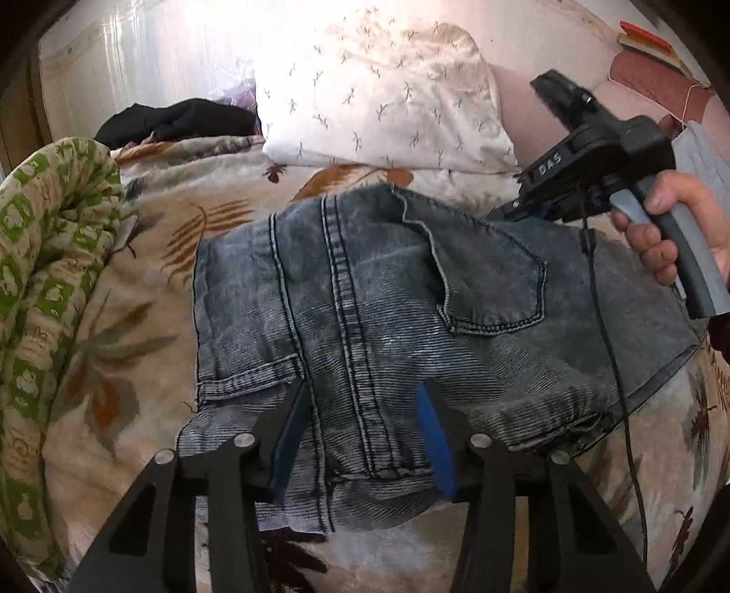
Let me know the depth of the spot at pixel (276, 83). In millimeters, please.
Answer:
approximately 282 mm
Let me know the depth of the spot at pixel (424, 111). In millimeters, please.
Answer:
approximately 292 mm
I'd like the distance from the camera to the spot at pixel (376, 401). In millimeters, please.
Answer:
approximately 110 mm
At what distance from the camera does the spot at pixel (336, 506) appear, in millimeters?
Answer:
approximately 82 mm
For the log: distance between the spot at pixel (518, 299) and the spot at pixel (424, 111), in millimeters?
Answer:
approximately 286 mm
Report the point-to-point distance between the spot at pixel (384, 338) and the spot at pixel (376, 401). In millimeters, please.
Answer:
approximately 29 mm
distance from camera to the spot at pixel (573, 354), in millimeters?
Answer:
approximately 140 mm
